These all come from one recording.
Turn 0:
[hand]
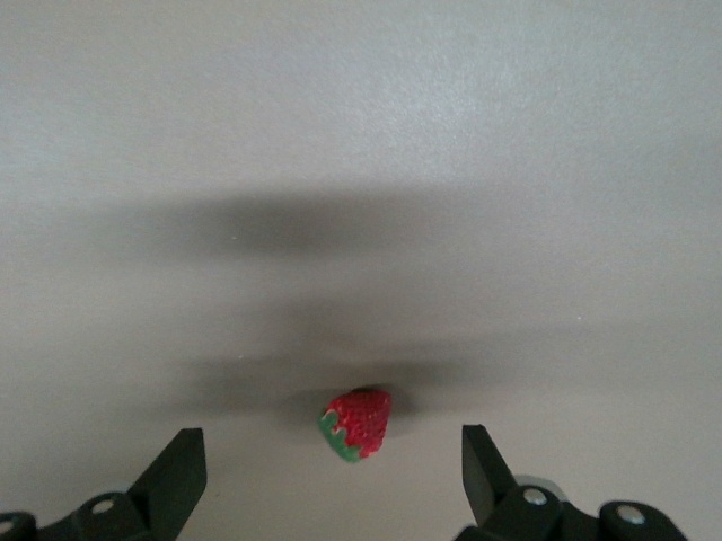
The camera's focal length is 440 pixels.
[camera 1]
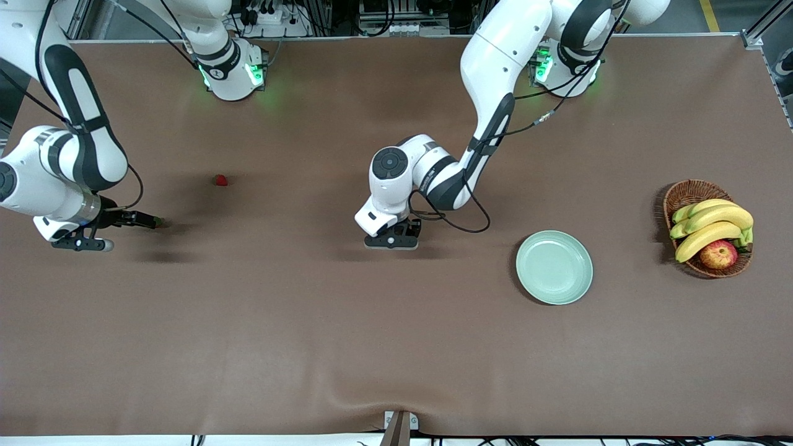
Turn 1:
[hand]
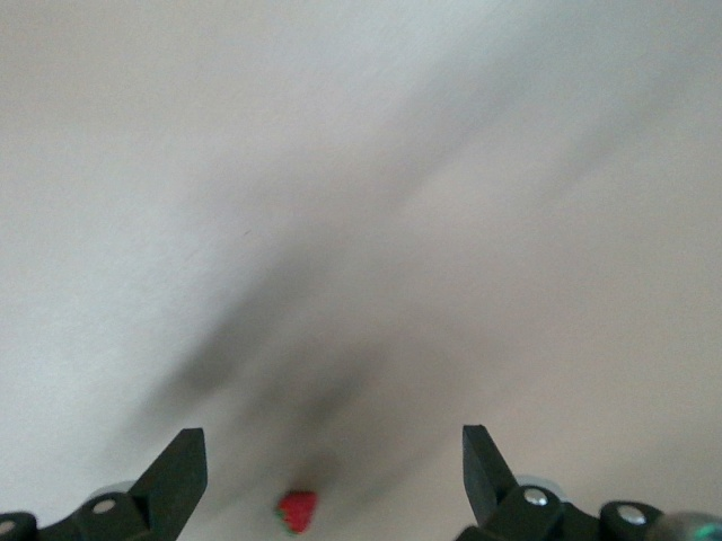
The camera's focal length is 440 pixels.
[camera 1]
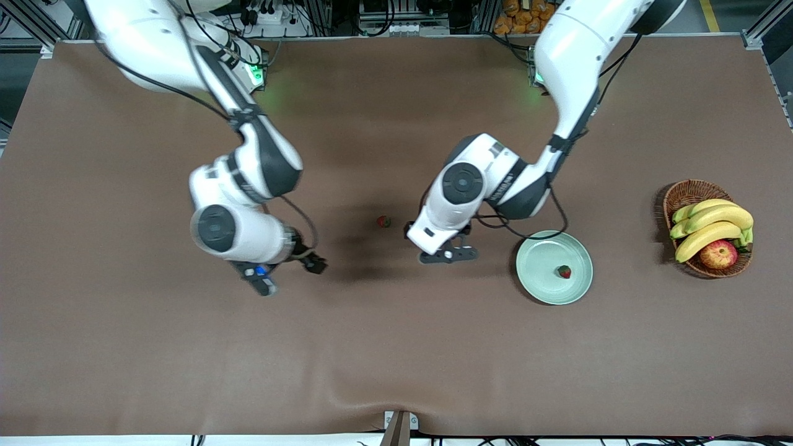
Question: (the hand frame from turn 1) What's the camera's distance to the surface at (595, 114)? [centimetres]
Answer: 27.5

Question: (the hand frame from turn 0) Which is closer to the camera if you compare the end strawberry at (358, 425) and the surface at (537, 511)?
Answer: surface at (537, 511)

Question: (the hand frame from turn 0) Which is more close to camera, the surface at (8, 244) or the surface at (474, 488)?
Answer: surface at (474, 488)

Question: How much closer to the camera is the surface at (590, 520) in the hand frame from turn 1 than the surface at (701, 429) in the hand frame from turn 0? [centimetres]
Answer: 12.5

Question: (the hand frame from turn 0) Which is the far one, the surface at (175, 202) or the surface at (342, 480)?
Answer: surface at (342, 480)

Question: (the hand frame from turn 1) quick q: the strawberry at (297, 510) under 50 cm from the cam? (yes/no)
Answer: Yes.

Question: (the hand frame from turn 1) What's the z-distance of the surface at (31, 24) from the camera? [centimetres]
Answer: 24.9

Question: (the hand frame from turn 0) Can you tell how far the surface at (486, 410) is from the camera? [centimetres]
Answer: 22.6

